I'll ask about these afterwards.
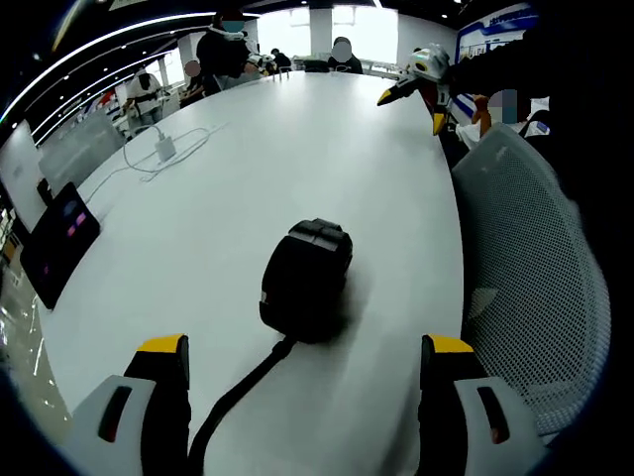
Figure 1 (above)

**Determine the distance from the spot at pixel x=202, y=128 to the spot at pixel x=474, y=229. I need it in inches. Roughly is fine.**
29

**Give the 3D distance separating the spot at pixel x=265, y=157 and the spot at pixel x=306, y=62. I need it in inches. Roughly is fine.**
70

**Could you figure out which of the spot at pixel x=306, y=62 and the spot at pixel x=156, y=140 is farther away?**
spot at pixel x=306, y=62

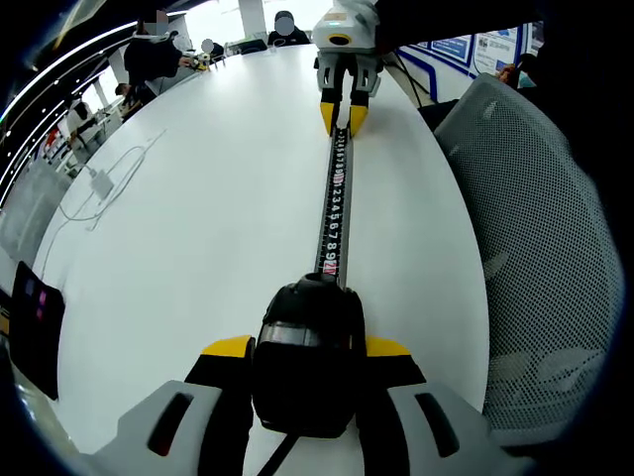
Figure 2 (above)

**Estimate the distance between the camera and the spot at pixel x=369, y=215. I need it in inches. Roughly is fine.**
8

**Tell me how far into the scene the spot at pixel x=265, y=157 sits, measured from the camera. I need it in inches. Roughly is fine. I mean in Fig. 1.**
15

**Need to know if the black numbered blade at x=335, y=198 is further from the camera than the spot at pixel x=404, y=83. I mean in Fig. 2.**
Nope

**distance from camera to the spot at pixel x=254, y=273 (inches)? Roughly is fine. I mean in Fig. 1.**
9

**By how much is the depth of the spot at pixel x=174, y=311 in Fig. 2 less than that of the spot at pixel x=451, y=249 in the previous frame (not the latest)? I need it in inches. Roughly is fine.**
3

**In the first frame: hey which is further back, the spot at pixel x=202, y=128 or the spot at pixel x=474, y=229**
spot at pixel x=202, y=128

